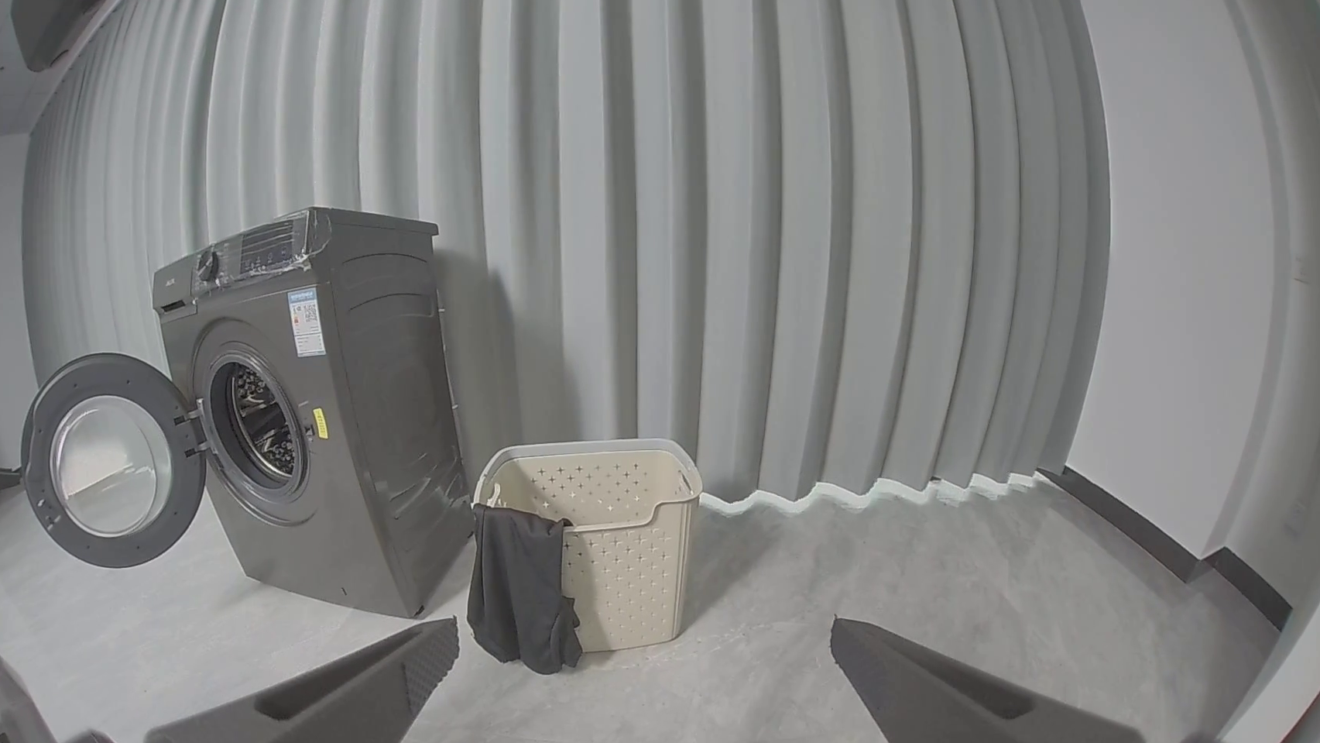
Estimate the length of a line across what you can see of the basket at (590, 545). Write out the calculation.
Physical span ≈ 42.3 cm
Opposite edges: (585, 442), (597, 650)
Span in pixels = √((597 - 585)² + (650 - 442)²) = 208 px
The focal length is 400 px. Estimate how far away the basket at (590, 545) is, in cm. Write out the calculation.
Distance from the camera = focal length × physical span / span in pixels = 400 × 42.3 / 208 = 81.3 cm
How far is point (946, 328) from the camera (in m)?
1.01
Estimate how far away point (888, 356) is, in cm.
105.0
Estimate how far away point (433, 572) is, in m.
0.87
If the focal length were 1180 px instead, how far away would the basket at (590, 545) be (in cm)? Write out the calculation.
Distance from the camera = focal length × physical span / span in pixels = 1180 × 42.3 / 208 = 240.0 cm
